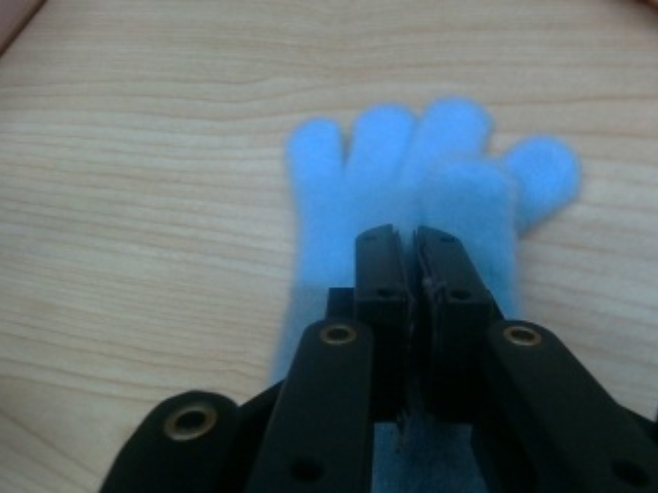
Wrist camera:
am i right that the spot at [93, 70] is further from camera than the spot at [68, 311]
Yes

Which is nearer in depth, the spot at [13, 208] or the spot at [19, 469]?
spot at [19, 469]

Range to the spot at [510, 79] in cm? Just the number.
14.2

Compute the depth of the spot at [646, 243] in camera coordinates. Answer in cm. Just the number.
10.6

Report the depth value at the spot at [56, 253]. Answer in cm. Just the number.
16.2

